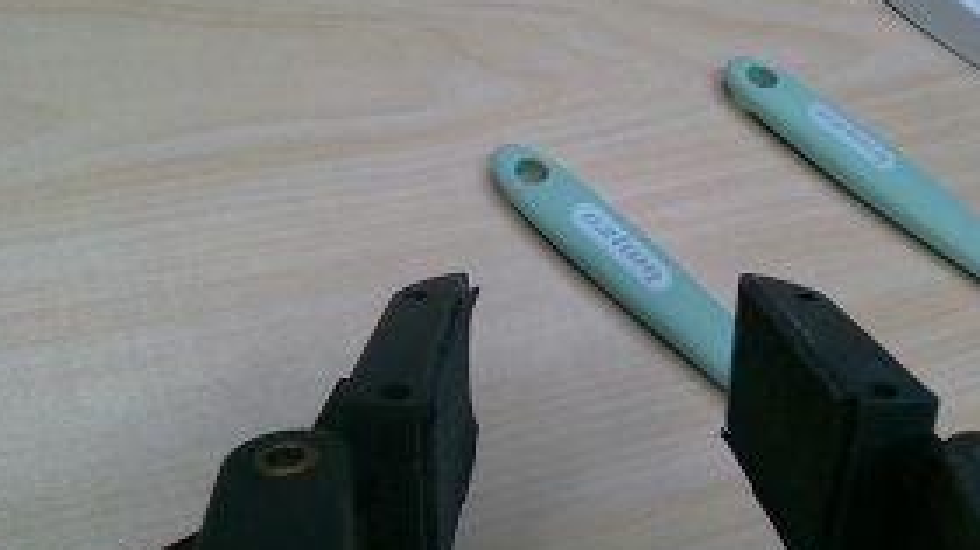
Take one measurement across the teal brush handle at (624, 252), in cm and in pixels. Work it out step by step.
Real size ≈ 1.4 cm
Edge pixels: (599, 282), (643, 232)
Apparent size = √((643 - 599)² + (282 - 232)²) = 67 px
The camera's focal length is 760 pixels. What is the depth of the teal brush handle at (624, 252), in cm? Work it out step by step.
Distance from the camera = focal length · real size / apparent size = 760 · 1.4 / 67 = 15.9 cm
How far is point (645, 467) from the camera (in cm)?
14.2
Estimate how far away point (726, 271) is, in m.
0.17
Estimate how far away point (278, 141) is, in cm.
15.6
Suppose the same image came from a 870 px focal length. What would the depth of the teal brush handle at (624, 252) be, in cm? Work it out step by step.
Distance from the camera = focal length · real size / apparent size = 870 · 1.4 / 67 = 18.2 cm
